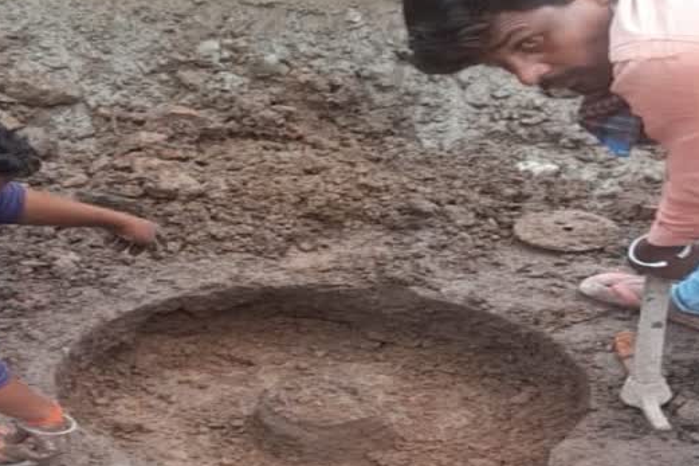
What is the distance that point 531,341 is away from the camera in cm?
352

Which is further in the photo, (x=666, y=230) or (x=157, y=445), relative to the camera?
(x=157, y=445)

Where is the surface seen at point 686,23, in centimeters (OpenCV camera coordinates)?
(56, -35, 221)

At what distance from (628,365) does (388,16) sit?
185cm

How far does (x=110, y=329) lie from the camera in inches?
137

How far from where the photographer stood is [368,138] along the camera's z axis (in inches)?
174

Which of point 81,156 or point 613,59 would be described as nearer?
point 613,59

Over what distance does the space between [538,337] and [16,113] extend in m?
1.92

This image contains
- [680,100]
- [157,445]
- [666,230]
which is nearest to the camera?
[680,100]

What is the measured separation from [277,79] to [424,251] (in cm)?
101

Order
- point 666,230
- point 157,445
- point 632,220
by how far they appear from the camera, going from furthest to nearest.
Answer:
point 632,220, point 157,445, point 666,230

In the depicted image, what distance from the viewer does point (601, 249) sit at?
12.7ft

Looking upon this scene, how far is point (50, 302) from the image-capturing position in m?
3.51

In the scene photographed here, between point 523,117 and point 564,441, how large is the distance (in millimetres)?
1661

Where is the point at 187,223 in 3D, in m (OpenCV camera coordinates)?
(-0.48, -0.03, 3.88)

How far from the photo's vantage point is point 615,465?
295 cm

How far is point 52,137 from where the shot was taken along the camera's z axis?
4.27 meters

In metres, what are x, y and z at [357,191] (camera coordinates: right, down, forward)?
(0.02, -0.13, 4.11)

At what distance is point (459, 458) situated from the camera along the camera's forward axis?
3.34 meters

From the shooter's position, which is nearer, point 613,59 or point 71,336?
point 613,59

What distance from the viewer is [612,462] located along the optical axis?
2961mm

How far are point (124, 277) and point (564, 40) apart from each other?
170cm

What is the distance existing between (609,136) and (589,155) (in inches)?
68.9
